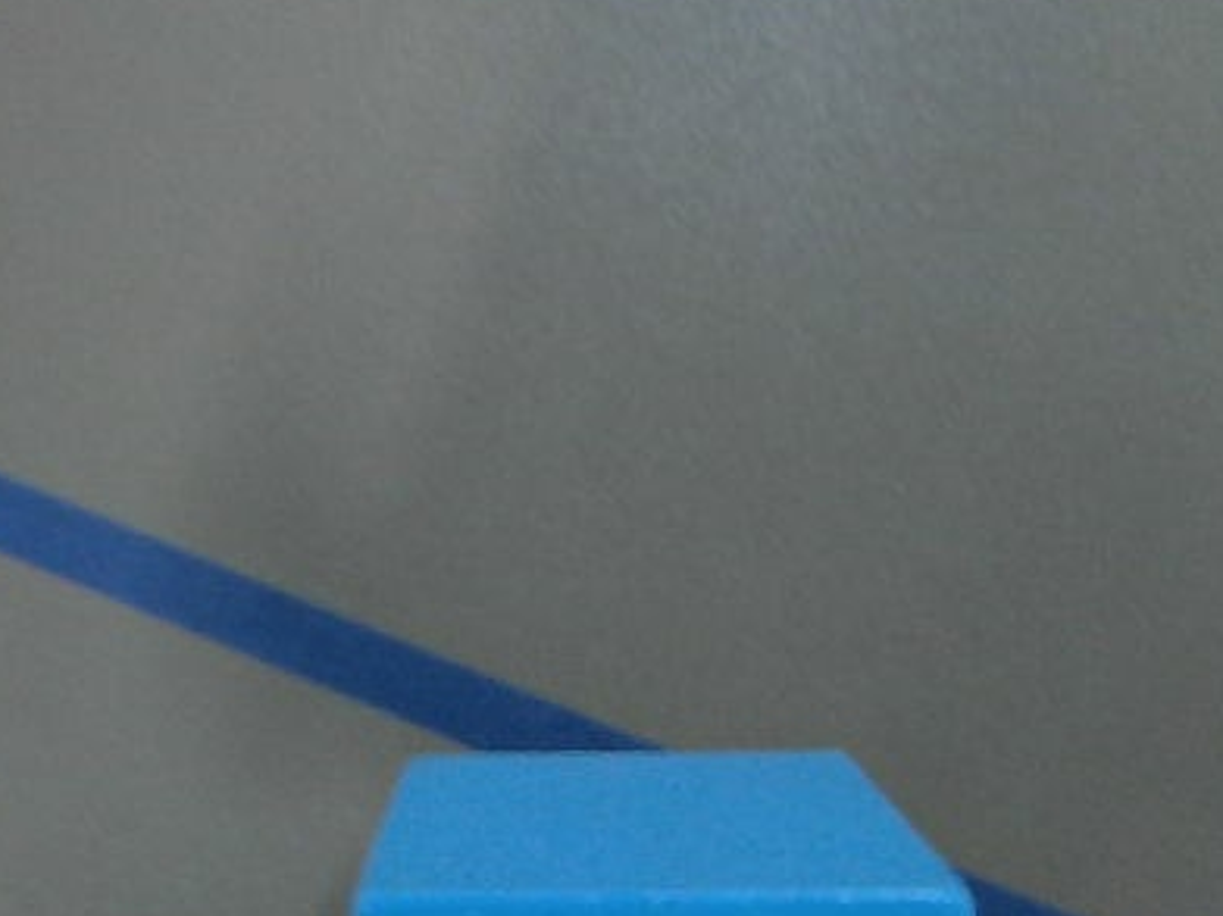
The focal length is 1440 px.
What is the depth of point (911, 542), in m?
0.208
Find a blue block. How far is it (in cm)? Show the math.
Position in the image: (611, 898)
Opposite edges: (358, 903), (968, 903)
Apparent size = 968 - 358 = 610 px
True size ≈ 4.8 cm
Distance = focal length · true size / apparent size = 1440 · 4.8 / 610 = 11.3 cm
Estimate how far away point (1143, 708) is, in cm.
20.5
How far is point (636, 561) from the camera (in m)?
0.207
